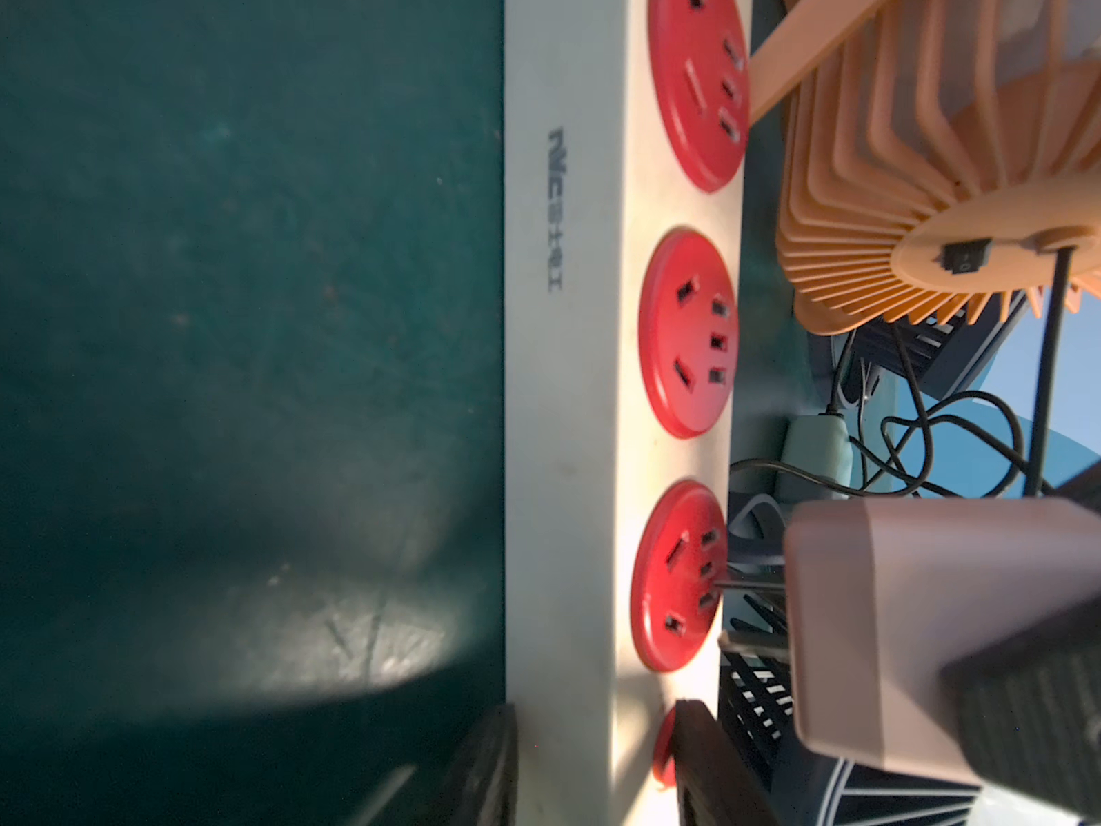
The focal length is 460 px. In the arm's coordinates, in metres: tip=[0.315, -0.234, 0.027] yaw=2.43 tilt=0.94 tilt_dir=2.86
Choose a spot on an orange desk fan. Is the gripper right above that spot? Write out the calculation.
Orange desk fan: at (1002, 120)
Going straight down, the gripper lands at: (599, 688)
Gap right in the picture ≈ 0.052 m
Gap up in the picture ≈ 0.105 m
Picture right, in the arm's axes = (cos(yaw), sin(yaw)) = (cos(2.43), sin(2.43)) = (-0.757, 0.653)
Picture up, in the arm's axes = (-sin(yaw), cos(yaw)) = (-0.653, -0.757)
Move = gap right × picture right + gap up × picture up = 0.052 × (-0.757, 0.653) + 0.105 × (-0.653, -0.757) = (-0.108, -0.046) m
Goal = tip + move = (0.315, -0.234) + (-0.108, -0.046) = (0.207, -0.280) m
Length of the move = √((-0.108)² + (-0.046)²) = 0.117 m
Lined up (within 0.02 m)? 0.117 ≥ 0.02, so no
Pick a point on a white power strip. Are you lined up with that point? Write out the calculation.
White power strip: at (601, 192)
Going straight down, the gripper lands at: (599, 688)
Gap right in the picture ≈ -0.011 m
Gap up in the picture ≈ 0.085 m
Picture right, in the arm's axes = (cos(yaw), sin(yaw)) = (cos(2.43), sin(2.43)) = (-0.757, 0.653)
Picture up, in the arm's axes = (-sin(yaw), cos(yaw)) = (-0.653, -0.757)
Move = gap right × picture right + gap up × picture up = -0.011 × (-0.757, 0.653) + 0.085 × (-0.653, -0.757) = (-0.047, -0.072) m
Goal = tip + move = (0.315, -0.234) + (-0.047, -0.072) = (0.268, -0.306) m
Length of the move = √((-0.047)² + (-0.072)²) = 0.086 m
Lined up (within 0.02 m)? 0.086 ≥ 0.02, so no
